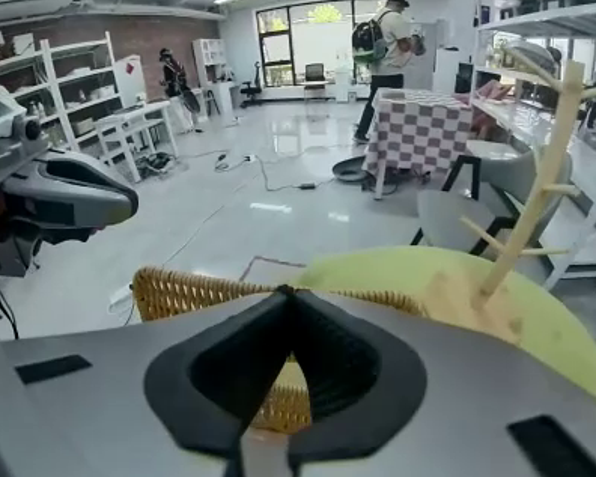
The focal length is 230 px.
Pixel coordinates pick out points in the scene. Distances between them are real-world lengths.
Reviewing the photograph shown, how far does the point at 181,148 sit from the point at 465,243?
11.561 feet

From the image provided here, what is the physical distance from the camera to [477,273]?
349 millimetres

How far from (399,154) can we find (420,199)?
1.990 feet

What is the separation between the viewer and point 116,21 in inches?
83.40

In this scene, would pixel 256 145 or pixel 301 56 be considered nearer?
pixel 256 145

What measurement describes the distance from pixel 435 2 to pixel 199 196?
5.674 metres

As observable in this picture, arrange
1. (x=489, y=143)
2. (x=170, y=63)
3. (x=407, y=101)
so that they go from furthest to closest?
(x=170, y=63) > (x=489, y=143) > (x=407, y=101)

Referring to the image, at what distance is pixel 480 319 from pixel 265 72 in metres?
6.142

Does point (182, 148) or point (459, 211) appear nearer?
point (459, 211)

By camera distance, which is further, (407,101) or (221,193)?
(221,193)

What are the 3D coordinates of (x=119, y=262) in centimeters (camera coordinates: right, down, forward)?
(-123.2, 23.0, 138.8)

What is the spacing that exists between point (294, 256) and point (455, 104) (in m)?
1.434

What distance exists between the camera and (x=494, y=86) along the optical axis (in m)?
1.983

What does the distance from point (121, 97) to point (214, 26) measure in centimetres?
367.6

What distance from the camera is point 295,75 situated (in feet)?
14.924

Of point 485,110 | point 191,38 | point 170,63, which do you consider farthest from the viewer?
point 191,38

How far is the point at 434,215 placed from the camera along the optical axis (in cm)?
88.8

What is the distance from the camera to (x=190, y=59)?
382.3cm

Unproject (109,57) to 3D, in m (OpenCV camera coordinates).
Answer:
(-2.961, -2.544, 2.117)

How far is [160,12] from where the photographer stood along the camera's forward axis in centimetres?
252.3

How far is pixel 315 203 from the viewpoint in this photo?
1782 millimetres

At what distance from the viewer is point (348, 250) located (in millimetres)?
1412

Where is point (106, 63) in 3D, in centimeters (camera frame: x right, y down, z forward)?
(-311.4, -254.0, 222.2)
